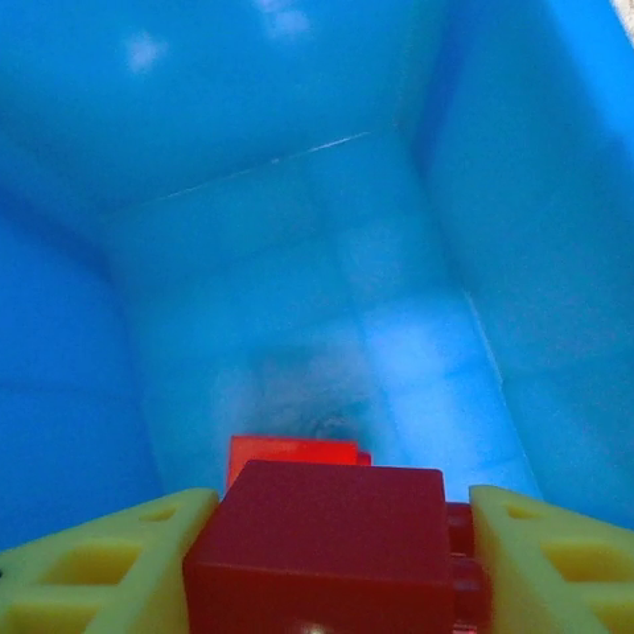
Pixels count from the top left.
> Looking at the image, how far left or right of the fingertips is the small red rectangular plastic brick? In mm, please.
Best guess: 3 mm to the left.
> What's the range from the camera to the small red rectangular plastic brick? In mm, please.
73 mm from the camera.
